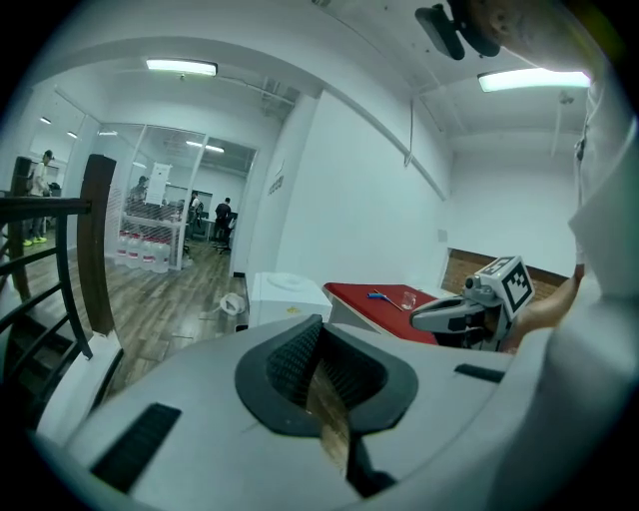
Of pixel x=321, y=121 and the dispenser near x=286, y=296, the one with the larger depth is pixel x=321, y=121.
